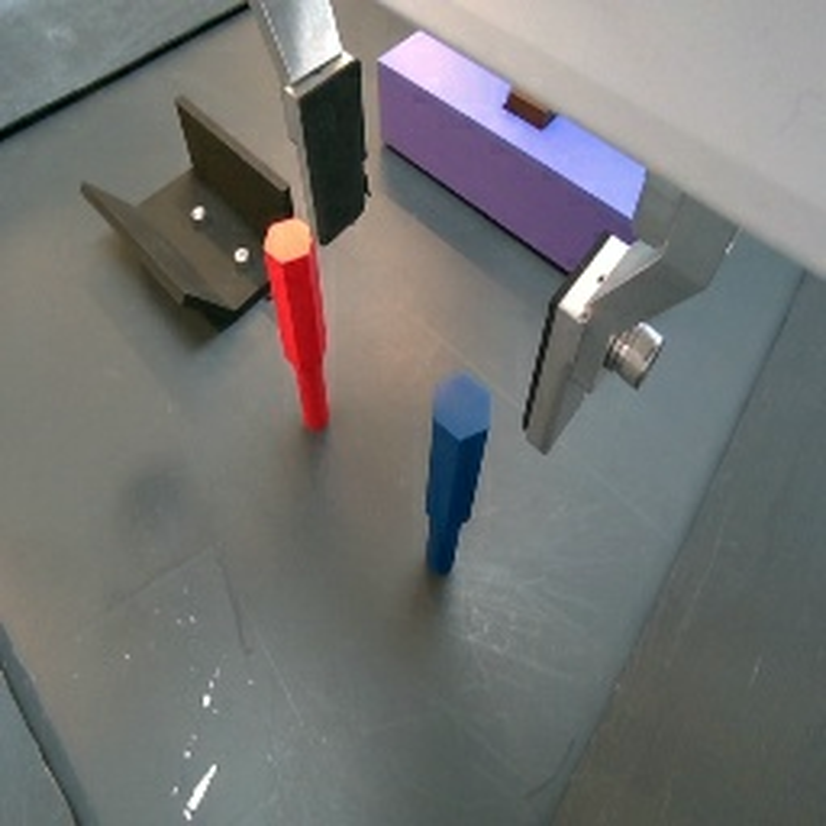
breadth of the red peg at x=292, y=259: 2.2cm
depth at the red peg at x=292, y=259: 21.4cm
